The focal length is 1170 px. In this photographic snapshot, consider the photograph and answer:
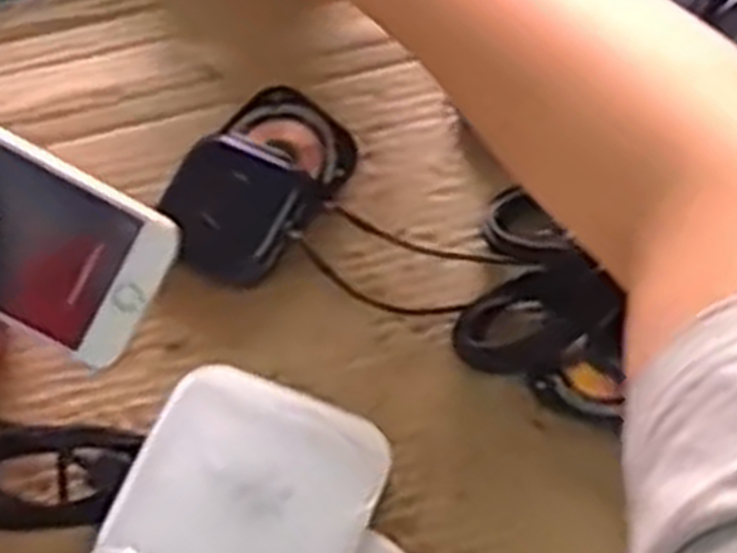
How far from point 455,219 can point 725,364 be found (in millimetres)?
255

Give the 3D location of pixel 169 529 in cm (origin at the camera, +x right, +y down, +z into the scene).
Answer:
(-7.2, 9.2, 45.2)

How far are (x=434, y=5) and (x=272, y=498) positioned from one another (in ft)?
0.633

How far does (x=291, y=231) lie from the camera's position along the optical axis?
509mm

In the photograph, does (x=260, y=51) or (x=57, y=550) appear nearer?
(x=57, y=550)

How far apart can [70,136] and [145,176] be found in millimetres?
47

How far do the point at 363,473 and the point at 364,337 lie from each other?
0.065 metres

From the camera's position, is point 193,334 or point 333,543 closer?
point 333,543

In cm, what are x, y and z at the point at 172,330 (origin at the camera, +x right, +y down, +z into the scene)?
(-8.1, 2.2, 50.9)

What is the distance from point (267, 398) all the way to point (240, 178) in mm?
106

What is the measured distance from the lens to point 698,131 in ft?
1.009

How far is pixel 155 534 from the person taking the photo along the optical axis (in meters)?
0.452

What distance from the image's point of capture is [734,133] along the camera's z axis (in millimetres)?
304

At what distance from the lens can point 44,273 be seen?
0.475m

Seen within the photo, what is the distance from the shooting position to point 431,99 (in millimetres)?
537

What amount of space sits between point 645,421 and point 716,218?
6.2 cm

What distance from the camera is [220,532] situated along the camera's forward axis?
0.451 metres

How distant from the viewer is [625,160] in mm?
320

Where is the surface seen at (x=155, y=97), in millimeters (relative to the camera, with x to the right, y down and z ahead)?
(-97, -83, 557)

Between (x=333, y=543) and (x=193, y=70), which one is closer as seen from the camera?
(x=333, y=543)

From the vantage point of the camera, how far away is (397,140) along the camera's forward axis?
0.530 m
